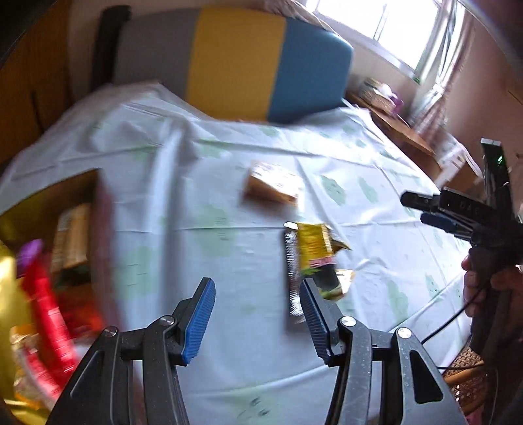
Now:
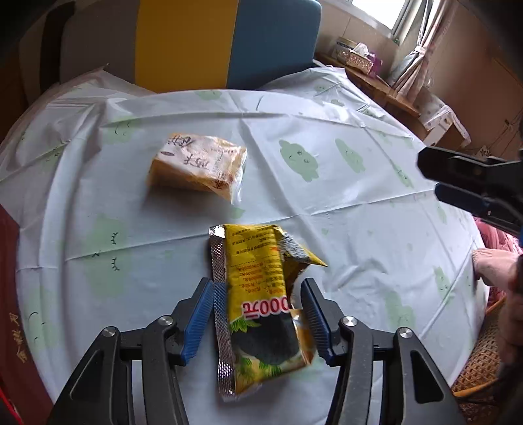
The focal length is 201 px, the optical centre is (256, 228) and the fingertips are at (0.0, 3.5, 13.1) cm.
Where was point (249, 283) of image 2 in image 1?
[312, 250]
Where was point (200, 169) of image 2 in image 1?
[280, 187]
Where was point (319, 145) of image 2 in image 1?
[347, 181]
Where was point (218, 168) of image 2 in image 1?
[289, 188]
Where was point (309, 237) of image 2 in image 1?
[340, 236]
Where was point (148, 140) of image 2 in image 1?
[233, 160]
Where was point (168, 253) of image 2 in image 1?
[260, 234]
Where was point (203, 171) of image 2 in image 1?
[282, 189]
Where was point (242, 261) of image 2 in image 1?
[308, 240]
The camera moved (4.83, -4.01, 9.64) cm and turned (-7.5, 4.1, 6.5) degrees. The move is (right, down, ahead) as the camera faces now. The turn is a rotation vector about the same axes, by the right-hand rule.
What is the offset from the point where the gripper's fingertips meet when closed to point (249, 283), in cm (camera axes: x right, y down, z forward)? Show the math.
In image 1: (312, 250)
Lens distortion: small
Without the rotation = (312, 250) rotated by (7.5, -4.1, -6.5) degrees = (297, 218)
Disparity in y = 218 − 283 = -65 px
Pixels from centre = 218 − 228 = -10 px
Depth = (focal length × move down − pixels from centre × move ahead) ÷ disparity = (201 × (-4.01) − (-10) × 9.64) ÷ (-65) = (-806.01 − (-96.4)) ÷ (-65) = -709.61 ÷ (-65) = 10.9 cm
Right of the camera = (x − centre x) × depth ÷ focal length = (249 − 256) × 10.9 ÷ 201 = -0.4 cm
Down from the camera = (y − centre y) × depth ÷ focal length = (283 − 228) × 10.9 ÷ 201 = 3.0 cm
Offset = (right, down, depth) − fingertips = (-0.4, 3.0, 10.9) − (0.0, 3.5, 13.1) = (-0.4, -0.5, -2.2) cm
Would closing now pinch that exact spot? yes
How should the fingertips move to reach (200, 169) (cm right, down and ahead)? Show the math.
In image 1: (280, 187)
Lens distortion: small
Without the rotation = (280, 187) rotated by (7.5, -4.1, -6.5) degrees = (260, 157)
Disparity in x = 260 − 200 = 60 px
Pixels from centre = 260 − 256 = 4 px
Depth = (focal length × move right − pixels from centre × move ahead) ÷ disparity = (201 × 4.83 − 4 × 9.64) ÷ 60 = (970.83 − 38.56) ÷ 60 = 932.27 ÷ 60 = 15.5 cm
Right of the camera ≈ -4.6 cm
Down from the camera ≈ -4.9 cm
Offset = (right, down, depth) − fingertips = (-4.6, -4.9, 15.5) − (0.0, 3.5, 13.1) = (-4.6, -8.4, 2.4) cm
Would closing now pinch that exact spot? no
